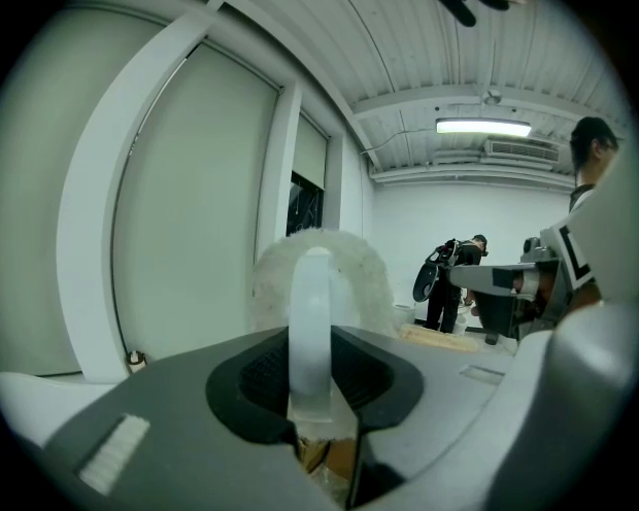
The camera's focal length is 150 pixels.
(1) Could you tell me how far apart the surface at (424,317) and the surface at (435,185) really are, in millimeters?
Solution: 2373mm
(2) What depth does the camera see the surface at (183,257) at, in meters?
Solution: 0.625m
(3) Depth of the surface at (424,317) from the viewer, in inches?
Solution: 92.0in
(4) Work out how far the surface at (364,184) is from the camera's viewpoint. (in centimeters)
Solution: 234.1cm
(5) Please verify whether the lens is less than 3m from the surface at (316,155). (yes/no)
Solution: yes
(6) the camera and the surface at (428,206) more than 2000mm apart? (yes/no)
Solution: yes
